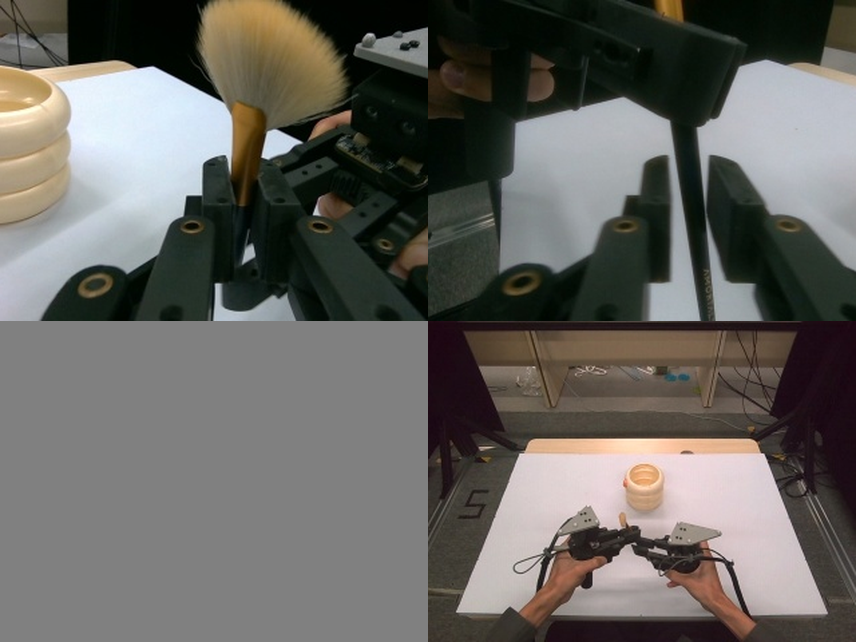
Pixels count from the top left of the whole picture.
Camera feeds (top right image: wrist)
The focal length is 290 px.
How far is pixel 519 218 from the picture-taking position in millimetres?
275

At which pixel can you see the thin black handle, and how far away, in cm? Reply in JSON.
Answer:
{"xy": [692, 221], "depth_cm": 8.4}

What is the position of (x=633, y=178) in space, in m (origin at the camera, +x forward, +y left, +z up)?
(0.299, 0.008, -0.019)

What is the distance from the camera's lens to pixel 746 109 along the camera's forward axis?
392 millimetres

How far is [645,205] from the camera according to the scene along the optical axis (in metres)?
0.08

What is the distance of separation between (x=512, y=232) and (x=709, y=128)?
24.4 cm

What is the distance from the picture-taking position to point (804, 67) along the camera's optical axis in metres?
0.54

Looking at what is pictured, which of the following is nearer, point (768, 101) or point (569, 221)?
point (569, 221)

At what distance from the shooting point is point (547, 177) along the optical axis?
323 millimetres

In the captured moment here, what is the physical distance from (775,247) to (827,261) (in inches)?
0.40

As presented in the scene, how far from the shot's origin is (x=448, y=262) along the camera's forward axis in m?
1.26

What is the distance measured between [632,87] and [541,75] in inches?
3.94

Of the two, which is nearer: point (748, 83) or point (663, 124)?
point (663, 124)

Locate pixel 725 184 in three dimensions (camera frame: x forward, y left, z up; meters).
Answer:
(0.082, -0.024, -0.007)

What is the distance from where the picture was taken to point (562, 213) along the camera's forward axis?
0.27 metres

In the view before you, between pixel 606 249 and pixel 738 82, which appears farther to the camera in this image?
pixel 738 82

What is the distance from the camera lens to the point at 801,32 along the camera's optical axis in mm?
1055

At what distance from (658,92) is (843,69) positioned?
167.7 cm
